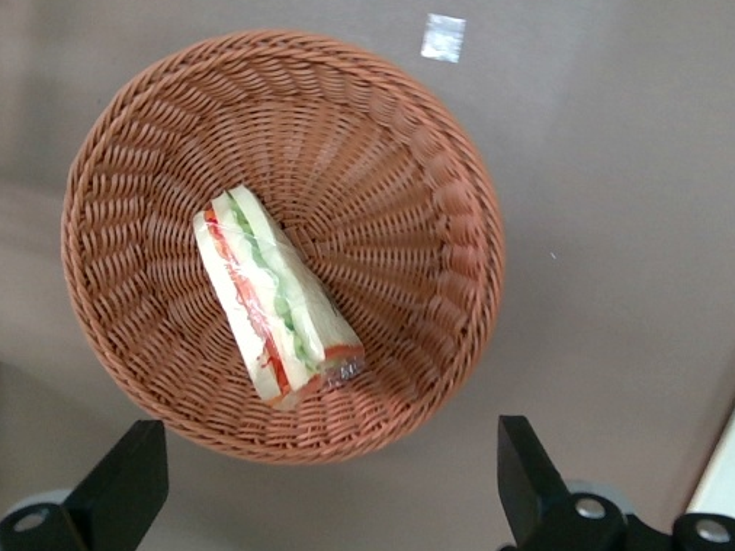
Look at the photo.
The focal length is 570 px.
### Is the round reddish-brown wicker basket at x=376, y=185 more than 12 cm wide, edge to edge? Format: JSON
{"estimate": true}

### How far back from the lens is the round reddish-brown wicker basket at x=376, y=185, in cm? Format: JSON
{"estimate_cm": 39.8}

